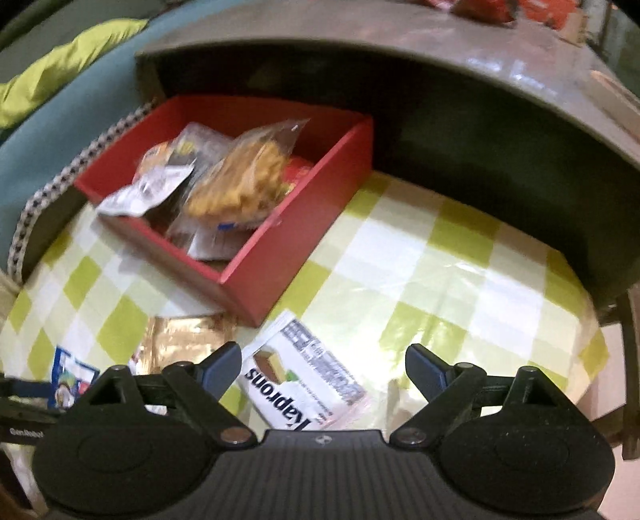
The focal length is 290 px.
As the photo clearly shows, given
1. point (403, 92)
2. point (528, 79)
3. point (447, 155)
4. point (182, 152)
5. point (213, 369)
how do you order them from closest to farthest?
point (213, 369) → point (528, 79) → point (403, 92) → point (447, 155) → point (182, 152)

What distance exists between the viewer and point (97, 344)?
0.227 metres

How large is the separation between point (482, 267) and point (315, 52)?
220mm

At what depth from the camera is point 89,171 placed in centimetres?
26.3

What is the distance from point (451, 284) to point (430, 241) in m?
0.042

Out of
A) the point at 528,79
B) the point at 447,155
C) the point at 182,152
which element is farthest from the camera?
the point at 182,152

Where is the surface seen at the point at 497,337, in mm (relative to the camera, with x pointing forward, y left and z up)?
(189, -129, -43)

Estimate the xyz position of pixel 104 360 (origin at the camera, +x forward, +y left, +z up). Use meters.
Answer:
(0.218, 0.204, -0.076)

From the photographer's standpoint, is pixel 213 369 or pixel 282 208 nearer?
pixel 213 369

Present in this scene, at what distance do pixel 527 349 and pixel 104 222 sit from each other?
18.43 inches

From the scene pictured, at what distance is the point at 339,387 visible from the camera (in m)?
0.176

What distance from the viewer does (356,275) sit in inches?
9.08

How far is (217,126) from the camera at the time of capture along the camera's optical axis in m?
0.335

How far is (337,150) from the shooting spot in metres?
0.202

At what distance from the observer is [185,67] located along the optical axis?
0.895ft

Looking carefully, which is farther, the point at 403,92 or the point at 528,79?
the point at 403,92

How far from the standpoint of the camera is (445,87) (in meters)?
0.164

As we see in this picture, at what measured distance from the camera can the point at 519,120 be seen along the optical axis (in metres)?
0.149

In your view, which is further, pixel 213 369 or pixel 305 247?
pixel 305 247

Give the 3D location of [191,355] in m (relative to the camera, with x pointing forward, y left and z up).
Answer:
(0.200, 0.096, -0.057)

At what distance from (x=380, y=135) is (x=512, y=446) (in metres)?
0.259

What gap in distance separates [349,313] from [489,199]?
0.162 metres

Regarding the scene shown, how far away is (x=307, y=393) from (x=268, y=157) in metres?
0.161
